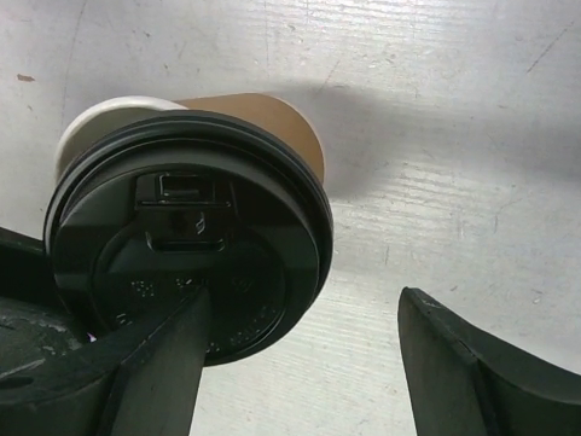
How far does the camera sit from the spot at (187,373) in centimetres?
12.4 centimetres

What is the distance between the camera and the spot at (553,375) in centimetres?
7.7 centimetres

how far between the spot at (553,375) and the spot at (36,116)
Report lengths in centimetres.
29.6 centimetres

